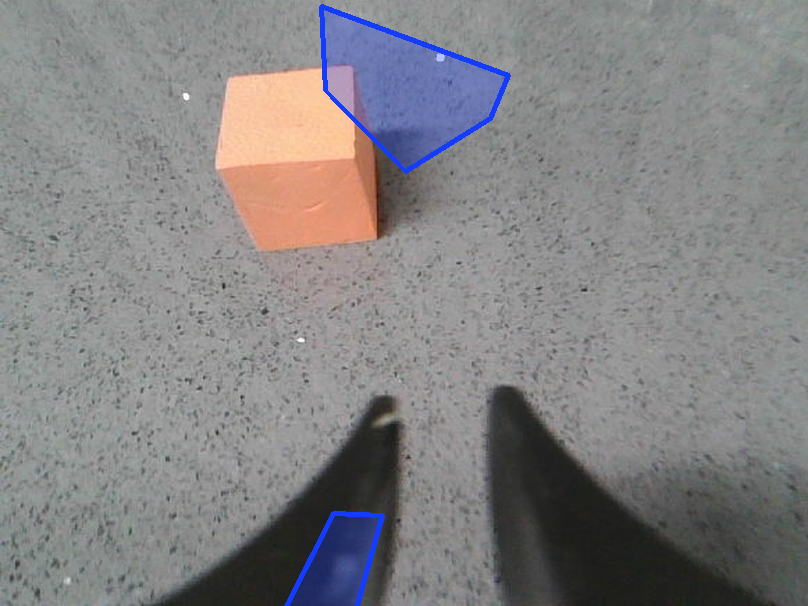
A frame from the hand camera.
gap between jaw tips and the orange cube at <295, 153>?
Roughly 20.3 cm.
